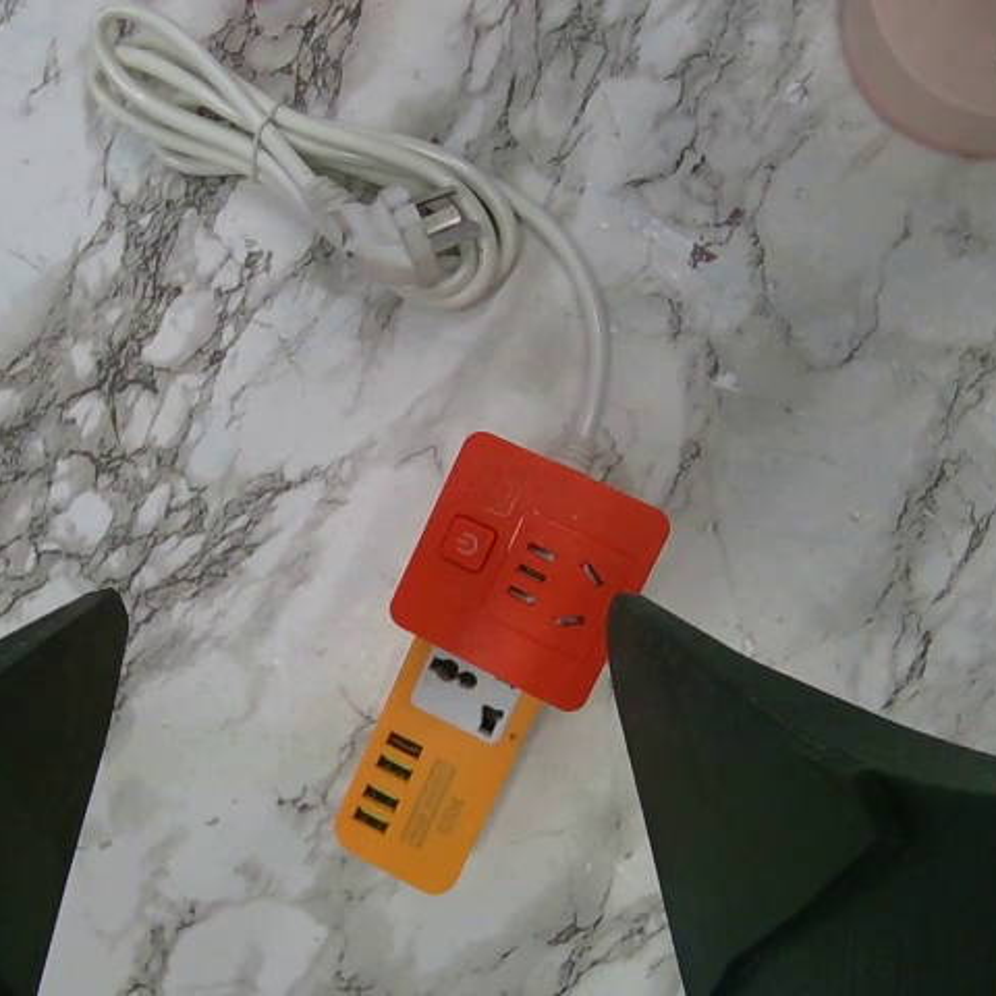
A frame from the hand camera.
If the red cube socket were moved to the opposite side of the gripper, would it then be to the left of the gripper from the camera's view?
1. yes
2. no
1.
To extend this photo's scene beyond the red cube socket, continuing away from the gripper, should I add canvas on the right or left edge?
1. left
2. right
2.
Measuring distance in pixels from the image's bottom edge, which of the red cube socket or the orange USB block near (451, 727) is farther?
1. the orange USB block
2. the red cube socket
2.
